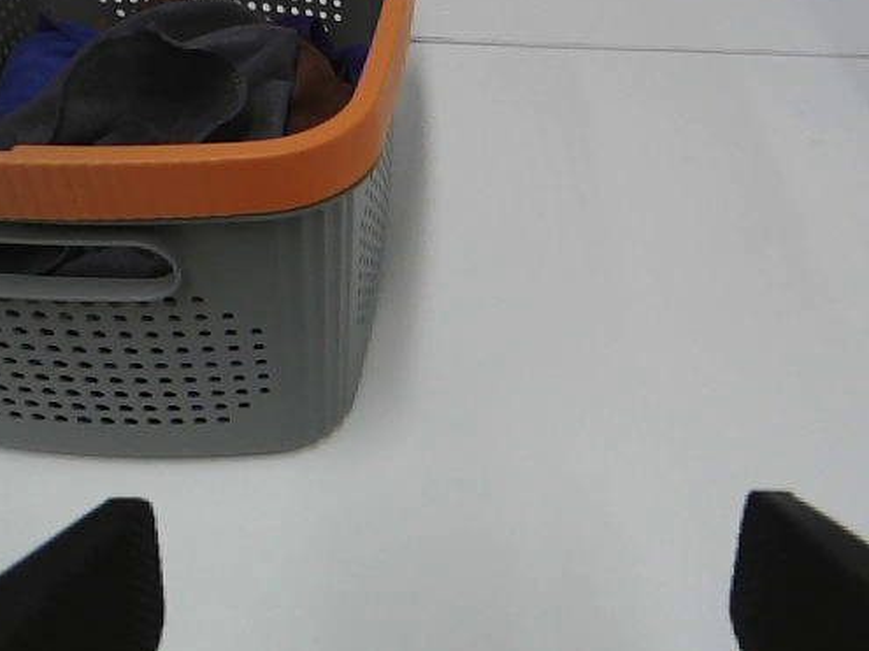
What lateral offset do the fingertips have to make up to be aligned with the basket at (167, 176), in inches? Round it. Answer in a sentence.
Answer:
The left/right gap between the gripper fingers and the basket at (167, 176) measures 3 inches to the left.
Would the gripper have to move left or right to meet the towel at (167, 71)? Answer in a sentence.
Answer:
To bring the tool in line with the towel at (167, 71), nudge it left.
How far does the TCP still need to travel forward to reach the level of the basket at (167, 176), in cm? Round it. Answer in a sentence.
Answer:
In the pointing direction, the distance still to close between the jaws and the basket at (167, 176) is 18 centimeters.
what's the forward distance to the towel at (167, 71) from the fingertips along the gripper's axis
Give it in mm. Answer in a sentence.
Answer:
The along-axis distance from the fingertips to the towel at (167, 71) works out to 372 millimeters.
